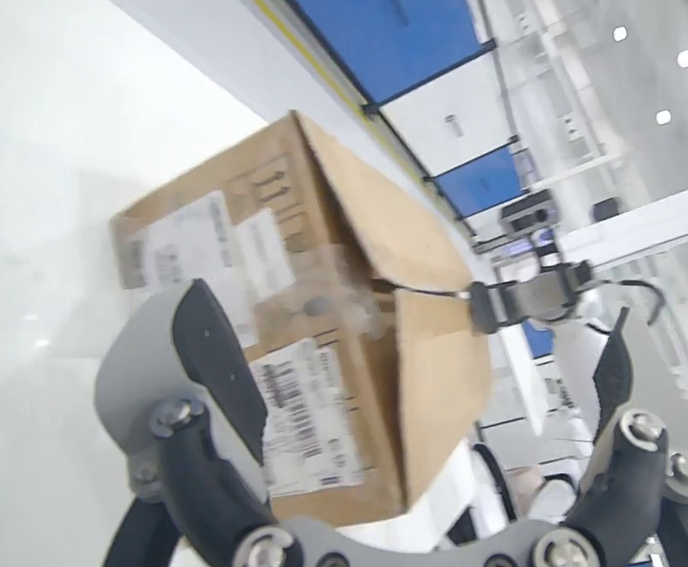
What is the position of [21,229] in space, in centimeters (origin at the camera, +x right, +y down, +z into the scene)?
(-18.8, -3.1, 26.0)

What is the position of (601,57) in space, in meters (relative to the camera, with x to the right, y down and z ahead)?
(4.515, -4.074, 6.417)

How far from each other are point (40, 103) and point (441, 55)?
3.271m

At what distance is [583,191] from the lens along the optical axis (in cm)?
587.8

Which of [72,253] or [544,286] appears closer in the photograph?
[72,253]

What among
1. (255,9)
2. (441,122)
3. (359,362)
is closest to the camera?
(359,362)

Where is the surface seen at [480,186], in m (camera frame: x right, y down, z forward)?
(1.763, -1.273, 5.014)

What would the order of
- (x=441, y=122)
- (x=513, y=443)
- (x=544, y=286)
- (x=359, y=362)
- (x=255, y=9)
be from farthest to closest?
1. (x=441, y=122)
2. (x=513, y=443)
3. (x=255, y=9)
4. (x=544, y=286)
5. (x=359, y=362)

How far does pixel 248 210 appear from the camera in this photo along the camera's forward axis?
0.878 ft

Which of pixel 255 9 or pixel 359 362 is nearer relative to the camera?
pixel 359 362

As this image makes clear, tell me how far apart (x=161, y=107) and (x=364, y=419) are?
1.129 ft

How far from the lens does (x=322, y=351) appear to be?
0.228 meters

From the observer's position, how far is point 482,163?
4.535 meters

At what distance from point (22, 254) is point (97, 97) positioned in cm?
15.1

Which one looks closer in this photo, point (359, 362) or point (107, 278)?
point (359, 362)

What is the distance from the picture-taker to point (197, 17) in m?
1.733

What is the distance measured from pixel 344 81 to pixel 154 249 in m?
3.296

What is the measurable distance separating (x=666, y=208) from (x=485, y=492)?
17.115 feet

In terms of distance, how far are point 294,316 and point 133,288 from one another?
5.54 inches

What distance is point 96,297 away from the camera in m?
0.284

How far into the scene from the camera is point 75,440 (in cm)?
24.4

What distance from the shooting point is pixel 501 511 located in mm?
1883

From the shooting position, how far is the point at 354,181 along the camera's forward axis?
0.924ft
